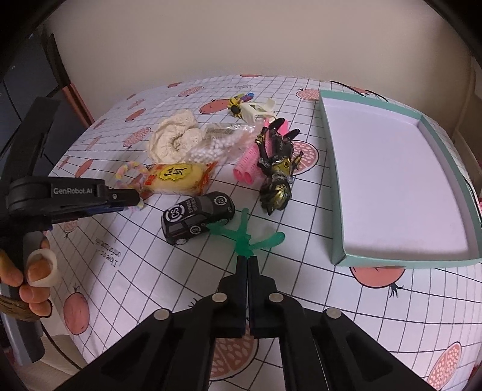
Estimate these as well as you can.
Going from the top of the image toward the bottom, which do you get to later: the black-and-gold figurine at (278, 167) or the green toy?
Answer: the green toy
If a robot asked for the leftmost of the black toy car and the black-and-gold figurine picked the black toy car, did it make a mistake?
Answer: no
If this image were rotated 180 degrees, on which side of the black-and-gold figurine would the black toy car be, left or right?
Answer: right
